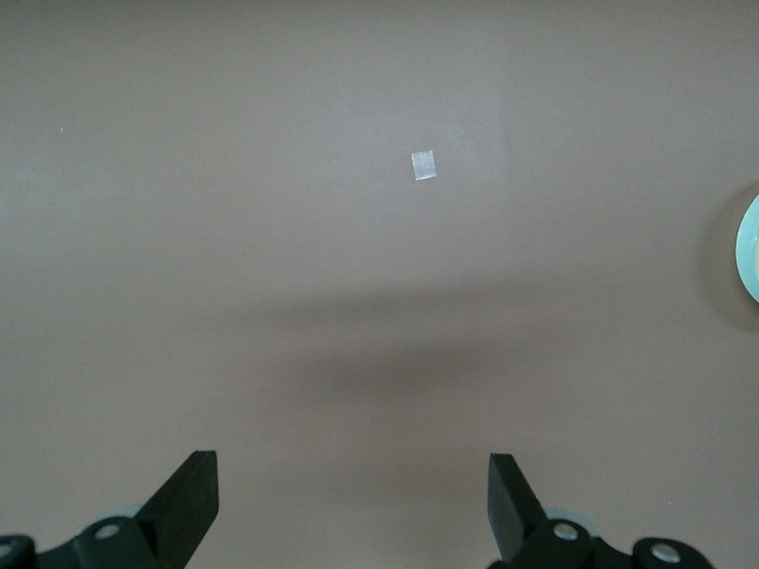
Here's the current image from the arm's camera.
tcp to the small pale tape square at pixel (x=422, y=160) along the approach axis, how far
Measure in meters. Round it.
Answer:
0.37 meters
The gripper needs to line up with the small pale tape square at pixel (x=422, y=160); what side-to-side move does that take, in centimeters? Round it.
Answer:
right 5 centimeters
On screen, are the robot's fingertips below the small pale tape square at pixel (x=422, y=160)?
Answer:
yes
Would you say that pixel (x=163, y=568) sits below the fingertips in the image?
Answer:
yes
